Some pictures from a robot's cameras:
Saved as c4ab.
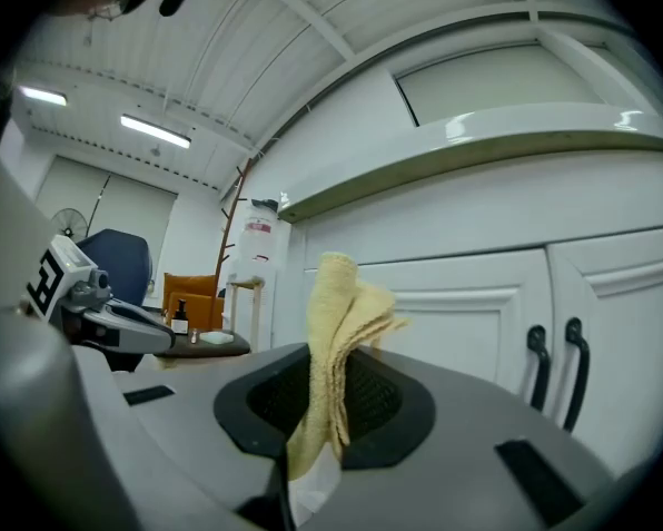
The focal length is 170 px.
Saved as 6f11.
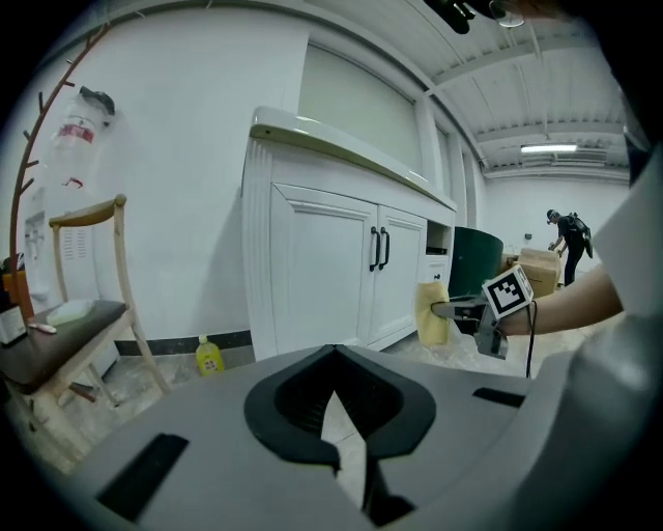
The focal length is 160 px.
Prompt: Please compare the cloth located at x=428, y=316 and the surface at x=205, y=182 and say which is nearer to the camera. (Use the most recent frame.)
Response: The cloth located at x=428, y=316 is closest.

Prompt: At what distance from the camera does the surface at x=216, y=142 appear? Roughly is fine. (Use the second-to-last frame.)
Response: It's roughly 2.1m from the lens.

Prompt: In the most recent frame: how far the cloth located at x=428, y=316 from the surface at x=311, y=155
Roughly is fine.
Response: Looks like 0.4m.

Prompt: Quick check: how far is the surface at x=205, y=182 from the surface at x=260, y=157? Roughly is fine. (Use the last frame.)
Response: The distance is about 0.6m.

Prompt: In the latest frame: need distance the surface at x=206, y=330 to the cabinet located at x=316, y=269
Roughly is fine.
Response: Estimated: 0.7m.

